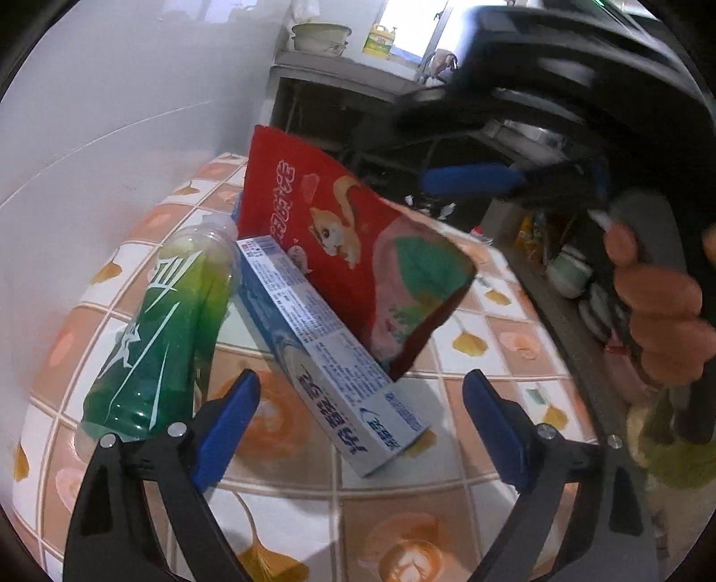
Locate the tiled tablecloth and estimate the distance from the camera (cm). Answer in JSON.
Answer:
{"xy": [313, 484], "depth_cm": 13.9}

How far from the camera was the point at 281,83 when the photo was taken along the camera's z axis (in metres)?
0.76

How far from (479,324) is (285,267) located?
9.14 inches

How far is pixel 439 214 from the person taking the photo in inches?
46.49

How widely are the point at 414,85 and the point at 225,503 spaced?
44.55 inches

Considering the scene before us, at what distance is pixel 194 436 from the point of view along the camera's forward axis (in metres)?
0.07

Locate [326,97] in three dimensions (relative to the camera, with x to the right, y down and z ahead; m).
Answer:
(-0.157, -1.022, 1.094)

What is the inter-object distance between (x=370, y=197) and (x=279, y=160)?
0.287ft

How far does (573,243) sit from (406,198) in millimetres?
764

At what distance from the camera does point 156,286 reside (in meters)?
0.13

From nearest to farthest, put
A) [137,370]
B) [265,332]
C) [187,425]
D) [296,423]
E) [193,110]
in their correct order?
1. [187,425]
2. [137,370]
3. [296,423]
4. [265,332]
5. [193,110]

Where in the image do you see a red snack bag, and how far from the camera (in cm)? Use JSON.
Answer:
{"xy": [349, 251], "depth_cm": 16.7}

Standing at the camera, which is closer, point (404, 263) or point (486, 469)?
point (404, 263)

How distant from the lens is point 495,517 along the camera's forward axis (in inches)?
5.52

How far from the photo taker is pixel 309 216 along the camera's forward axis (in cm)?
18.1

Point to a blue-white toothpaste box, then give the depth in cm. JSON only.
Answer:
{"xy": [331, 354], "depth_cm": 15.8}

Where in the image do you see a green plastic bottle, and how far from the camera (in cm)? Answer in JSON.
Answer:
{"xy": [161, 331], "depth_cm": 11.1}

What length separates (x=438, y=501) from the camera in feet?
0.48

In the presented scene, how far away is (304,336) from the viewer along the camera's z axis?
0.16 metres

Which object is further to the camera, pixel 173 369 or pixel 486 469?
pixel 486 469

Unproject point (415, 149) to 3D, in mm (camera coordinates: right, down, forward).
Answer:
(280, -752, 1190)
